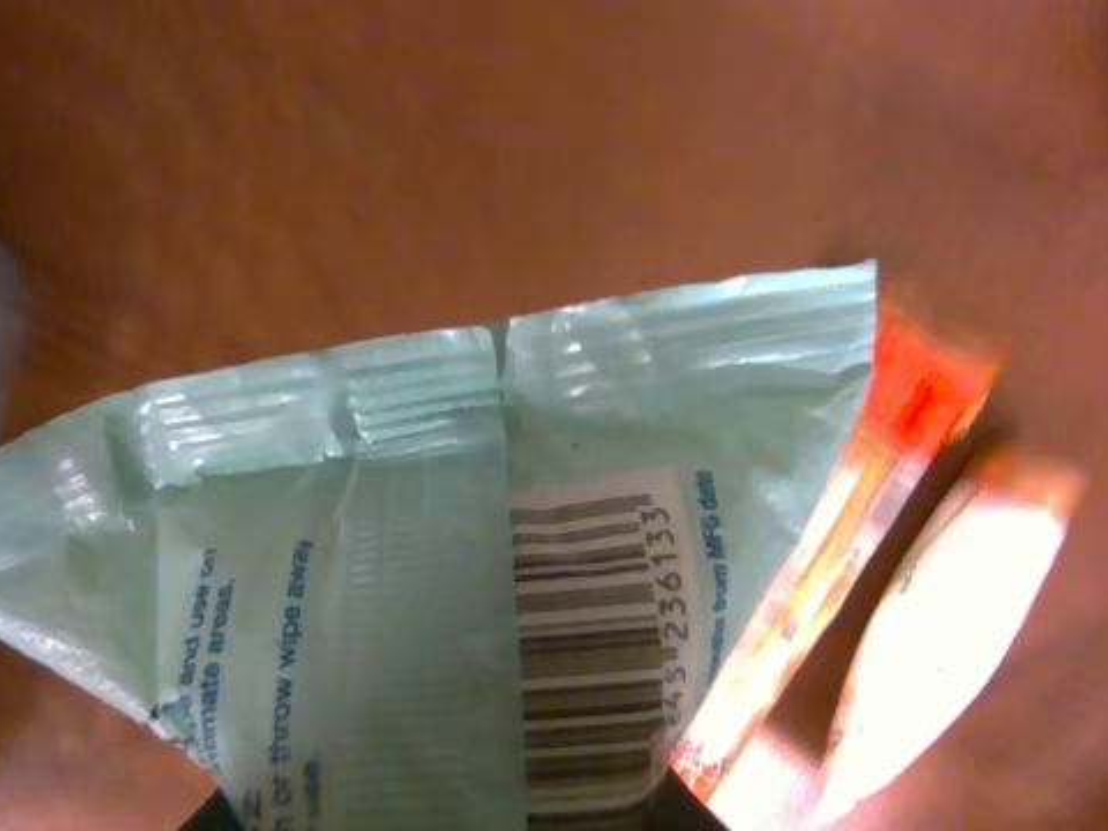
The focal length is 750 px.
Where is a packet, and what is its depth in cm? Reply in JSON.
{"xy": [931, 649], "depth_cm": 39.7}
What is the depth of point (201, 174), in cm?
33.6
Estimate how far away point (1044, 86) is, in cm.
38.5
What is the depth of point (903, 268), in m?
0.391
